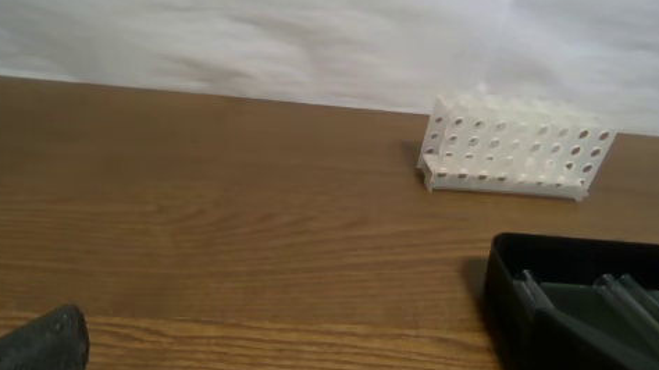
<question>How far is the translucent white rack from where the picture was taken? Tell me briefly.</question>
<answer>Somewhere near 457 mm.</answer>
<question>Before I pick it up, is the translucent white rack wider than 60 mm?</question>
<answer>yes</answer>
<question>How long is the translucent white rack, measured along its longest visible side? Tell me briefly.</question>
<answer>188 mm.</answer>
